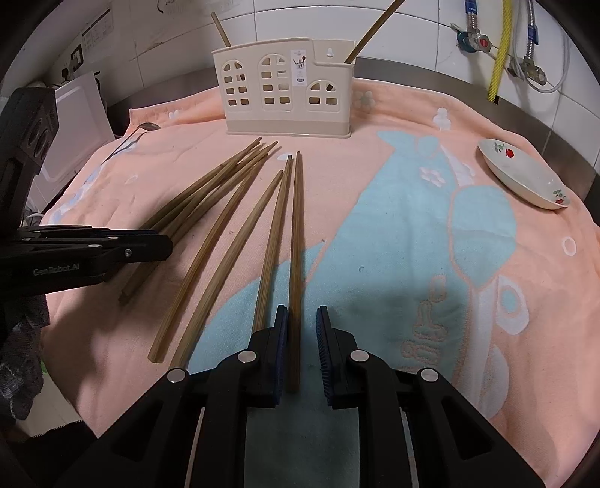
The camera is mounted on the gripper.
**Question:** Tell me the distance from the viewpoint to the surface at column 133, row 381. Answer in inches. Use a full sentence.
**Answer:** The surface at column 133, row 381 is at a depth of 4.0 in.

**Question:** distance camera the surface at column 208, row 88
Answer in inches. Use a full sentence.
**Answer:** Along the camera's viewing axis, the surface at column 208, row 88 is 14.0 in out.

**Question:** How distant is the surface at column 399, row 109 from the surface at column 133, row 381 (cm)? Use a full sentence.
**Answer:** Taking depth into account, the surface at column 133, row 381 and the surface at column 399, row 109 are 48.5 cm apart.

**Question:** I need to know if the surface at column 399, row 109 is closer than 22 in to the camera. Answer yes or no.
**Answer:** Yes

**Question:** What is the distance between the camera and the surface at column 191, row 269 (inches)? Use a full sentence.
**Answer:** The camera is separated from the surface at column 191, row 269 by 5.8 in.

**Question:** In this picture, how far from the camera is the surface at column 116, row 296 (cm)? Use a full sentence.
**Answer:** The estimated depth of the surface at column 116, row 296 from the camera is 14.0 cm.

